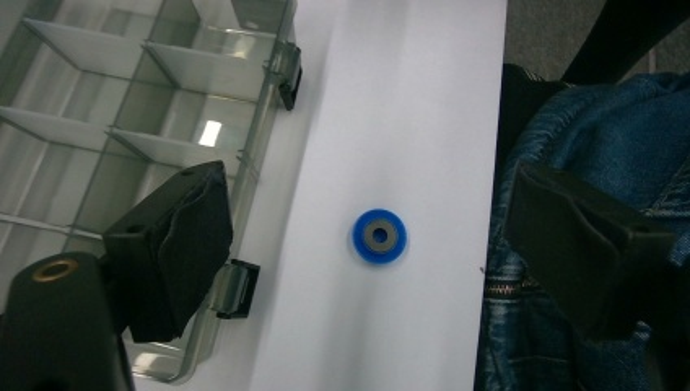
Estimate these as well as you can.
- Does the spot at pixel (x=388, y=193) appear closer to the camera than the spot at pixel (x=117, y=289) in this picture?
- no
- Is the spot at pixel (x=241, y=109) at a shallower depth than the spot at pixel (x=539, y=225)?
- no
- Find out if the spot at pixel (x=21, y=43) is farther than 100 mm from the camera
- yes
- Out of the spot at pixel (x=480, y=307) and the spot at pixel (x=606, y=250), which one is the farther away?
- When the spot at pixel (x=480, y=307) and the spot at pixel (x=606, y=250) are compared by camera distance, the farther is the spot at pixel (x=480, y=307).
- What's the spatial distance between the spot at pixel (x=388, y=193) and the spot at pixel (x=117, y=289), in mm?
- The spot at pixel (x=388, y=193) and the spot at pixel (x=117, y=289) sit about 154 mm from each other.
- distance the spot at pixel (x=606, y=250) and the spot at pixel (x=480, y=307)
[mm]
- The estimated distance from the spot at pixel (x=480, y=307) to the spot at pixel (x=606, y=250) is 133 mm.
